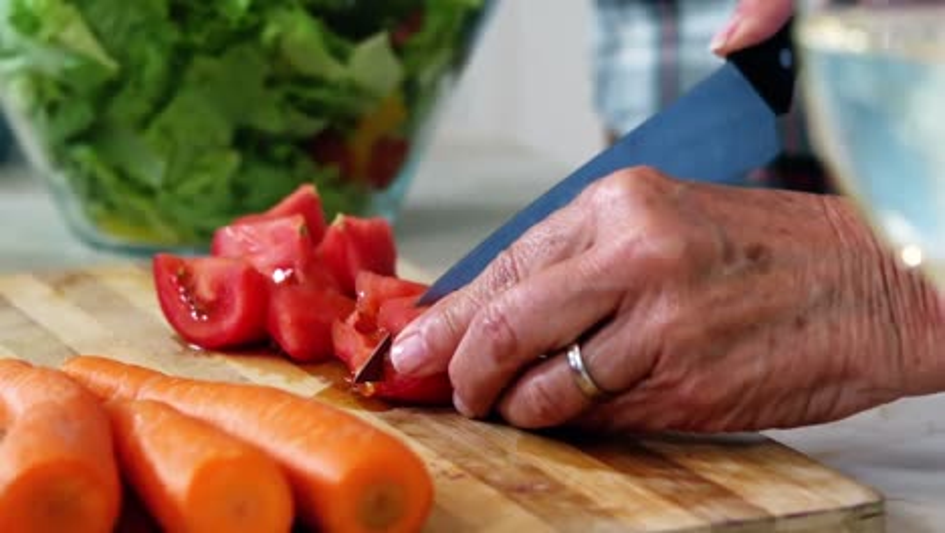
The tomato at [390, 378] has a depth from the camera of 89.8 cm.
The camera depth at the gold ring at [584, 374] is 85.5 cm.
The Euclidean distance from the gold ring at [584, 374] to the knife at [665, 146] measures 11.7 cm.
The knife at [665, 146] sits 93.6 cm from the camera.
Pixel [620, 208] has a depth from the camera of 85.2 cm.
From the viewpoint of this photo, pixel [812, 25] is 60.1 cm away.
Given pixel [57, 37] and pixel [836, 370], the farther one from the lens is pixel [57, 37].
